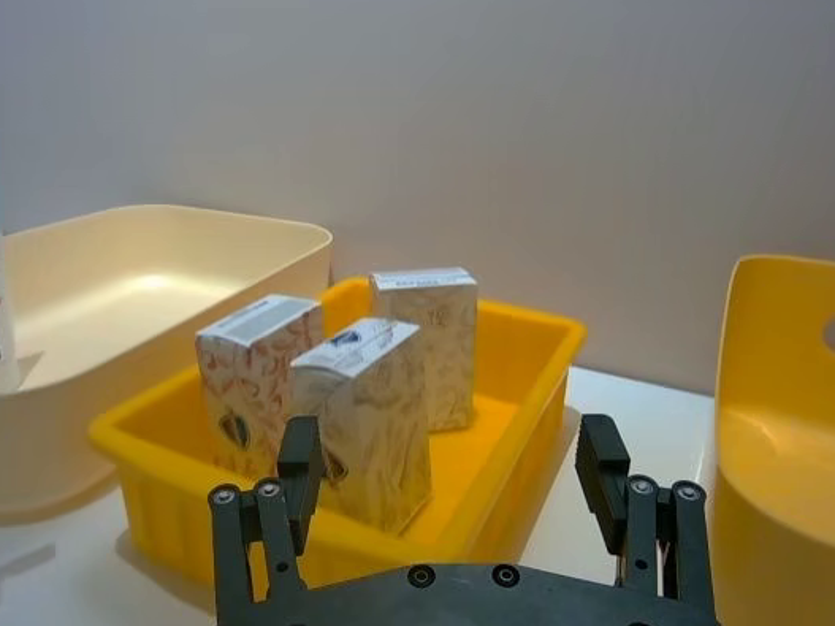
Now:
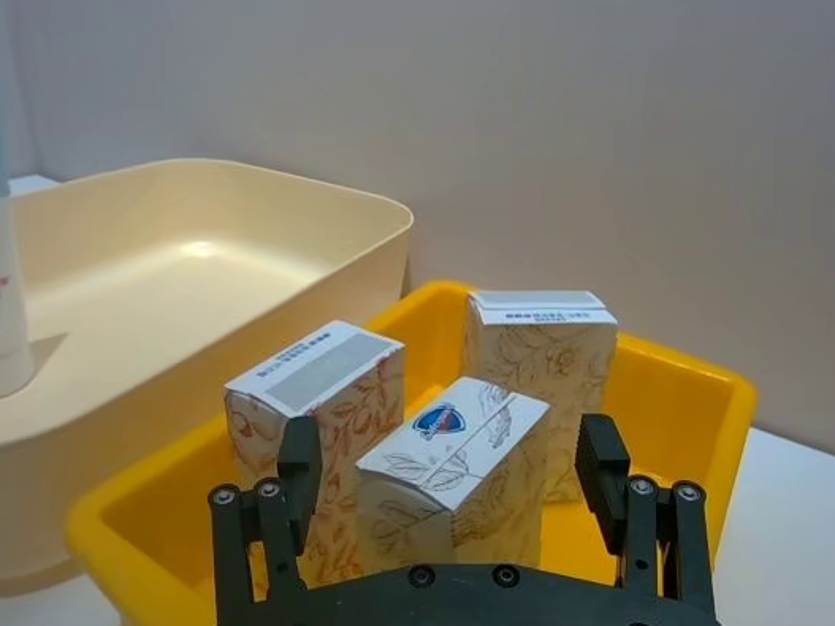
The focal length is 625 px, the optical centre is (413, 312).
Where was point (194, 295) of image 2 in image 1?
[150, 317]
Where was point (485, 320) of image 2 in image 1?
[380, 287]
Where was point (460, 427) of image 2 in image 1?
[358, 339]
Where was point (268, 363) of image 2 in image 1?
[224, 320]
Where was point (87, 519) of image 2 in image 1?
[104, 427]
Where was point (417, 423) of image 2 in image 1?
[330, 341]
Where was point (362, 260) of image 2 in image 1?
[290, 268]
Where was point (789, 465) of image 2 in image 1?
[632, 395]
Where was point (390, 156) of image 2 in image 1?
[309, 189]
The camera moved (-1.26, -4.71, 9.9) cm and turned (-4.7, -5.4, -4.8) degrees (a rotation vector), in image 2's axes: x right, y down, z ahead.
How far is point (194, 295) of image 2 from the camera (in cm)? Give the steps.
Same point in image 1: (150, 317)
Lens distortion: small
With the camera's turn undone = (150, 317) rotated by (4.7, 5.4, 4.8) degrees = (219, 247)
Disparity in y = 247 - 295 = -48 px
Pixels from centre = 247 - 312 = -65 px
Depth = (focal length * move down - pixels from centre * move ahead) / disparity = (625 * (-4.71) - (-65) * 9.9) / (-48) = (-2943.75 - (-643.5)) / (-48) = -2300.25 / (-48) = 47.9 cm
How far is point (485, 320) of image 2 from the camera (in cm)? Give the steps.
Same point in image 1: (380, 287)
Lens distortion: small
With the camera's turn undone = (380, 287) rotated by (4.7, 5.4, 4.8) degrees = (443, 235)
Disparity in y = 235 - 320 = -85 px
Pixels from centre = 235 - 312 = -77 px
Depth = (focal length * move down - pixels from centre * move ahead) / disparity = (625 * (-4.71) - (-77) * 9.9) / (-85) = (-2943.75 - (-762.3)) / (-85) = -2181.45 / (-85) = 25.7 cm
